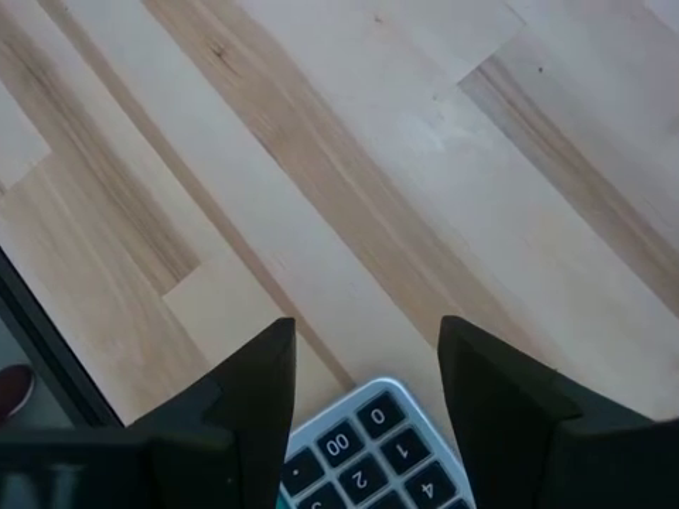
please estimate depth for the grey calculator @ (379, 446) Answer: 7.6 in
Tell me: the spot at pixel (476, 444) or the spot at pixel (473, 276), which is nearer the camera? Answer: the spot at pixel (476, 444)
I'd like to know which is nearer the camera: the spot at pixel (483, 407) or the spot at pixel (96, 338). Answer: the spot at pixel (483, 407)
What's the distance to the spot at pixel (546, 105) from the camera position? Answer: 8.5 in
